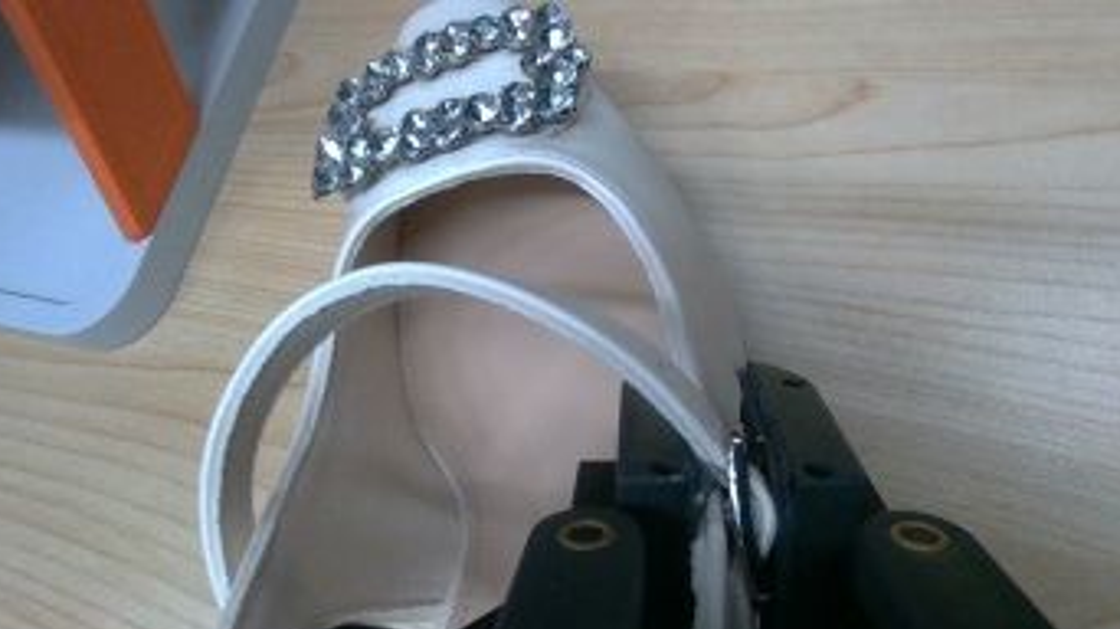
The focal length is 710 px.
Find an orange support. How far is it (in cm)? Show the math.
Location: (93, 47)
Edge pixels: (63, 123), (172, 63)
Apparent span = √((172 - 63)² + (123 - 63)²) = 124 px
Actual span ≈ 3.1 cm
Depth = focal length × actual span / apparent span = 710 × 3.1 / 124 = 17.8 cm
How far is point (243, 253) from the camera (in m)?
0.200
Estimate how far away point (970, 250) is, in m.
0.148
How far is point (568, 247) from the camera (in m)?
0.152
